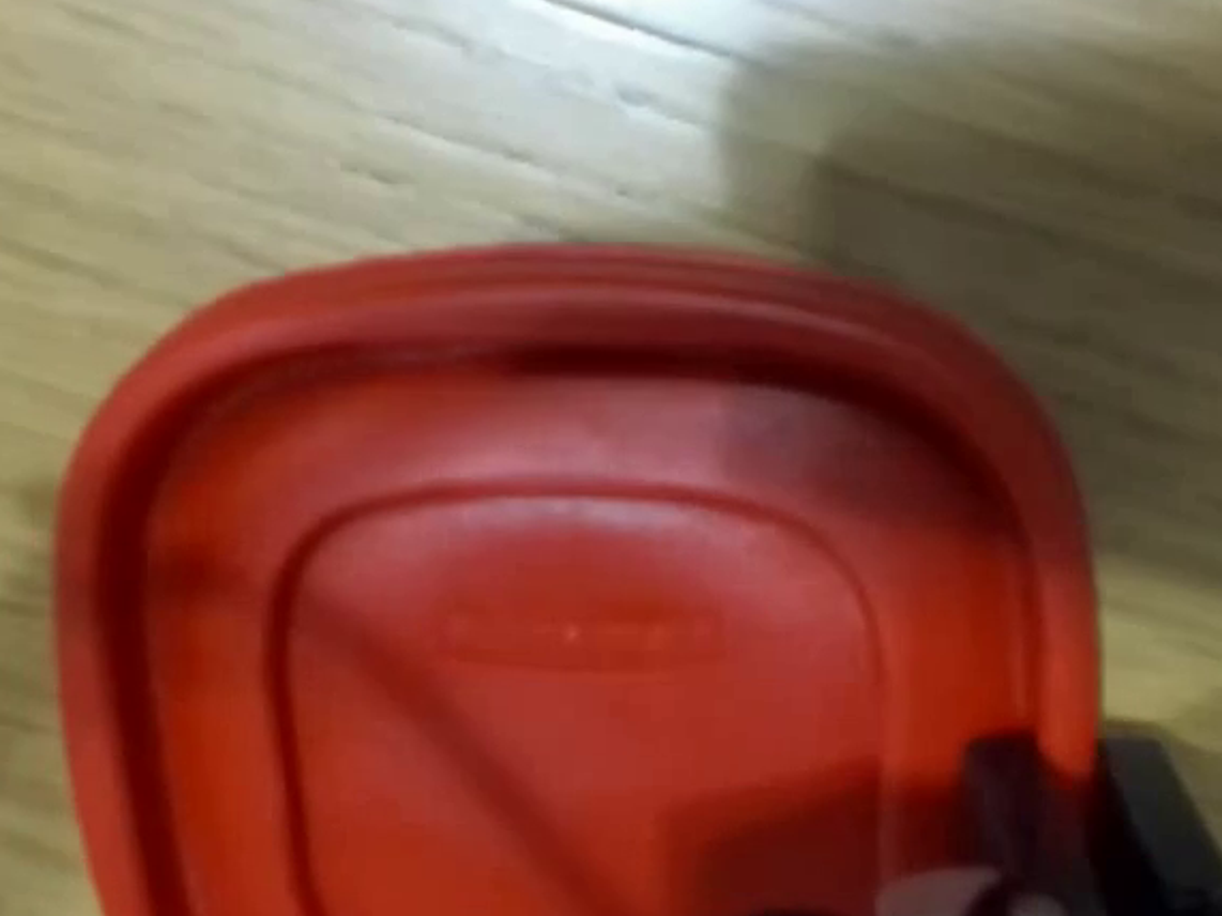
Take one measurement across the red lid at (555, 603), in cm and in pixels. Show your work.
Physical span ≈ 11.4 cm
Edge pixels: (84, 827), (1016, 385)
Span in pixels = √((1016 − 84)² + (827 − 385)²) = 1031 px
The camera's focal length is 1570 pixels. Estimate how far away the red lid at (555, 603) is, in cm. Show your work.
Distance = focal length × physical span ÷ span in pixels = 1570 × 11.4 ÷ 1031 = 17.4 cm
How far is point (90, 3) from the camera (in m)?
0.16
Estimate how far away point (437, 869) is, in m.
0.18
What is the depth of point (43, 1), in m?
0.16
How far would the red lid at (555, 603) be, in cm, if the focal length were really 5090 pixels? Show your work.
Distance = focal length × physical span ÷ span in pixels = 5090 × 11.4 ÷ 1031 = 56.3 cm
